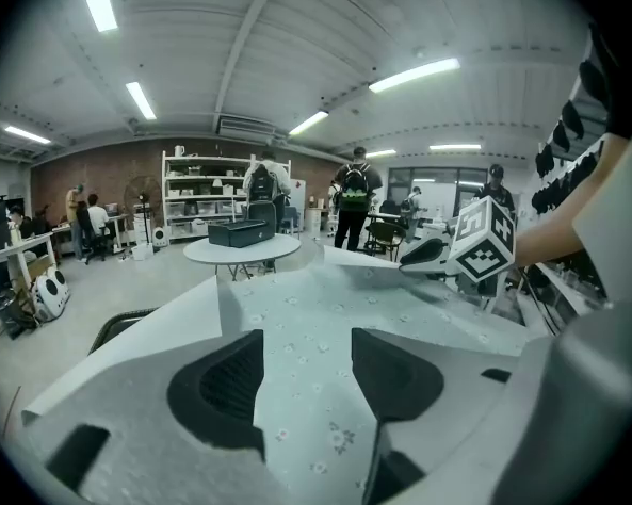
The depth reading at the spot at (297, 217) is 2.85 m.
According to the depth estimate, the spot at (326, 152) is 4.77 m from the camera.
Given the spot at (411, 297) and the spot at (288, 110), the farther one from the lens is the spot at (288, 110).
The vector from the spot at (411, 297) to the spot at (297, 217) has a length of 2.71 m.
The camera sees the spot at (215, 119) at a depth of 2.48 m.
